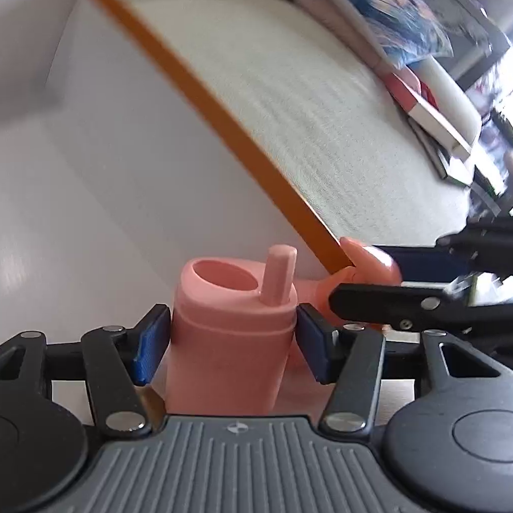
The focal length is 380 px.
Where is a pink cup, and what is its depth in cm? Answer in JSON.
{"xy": [233, 322], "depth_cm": 11.8}
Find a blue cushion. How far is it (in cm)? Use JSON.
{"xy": [403, 25], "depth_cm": 63.3}
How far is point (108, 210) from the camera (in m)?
0.237
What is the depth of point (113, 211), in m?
0.238
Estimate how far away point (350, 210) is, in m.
0.381
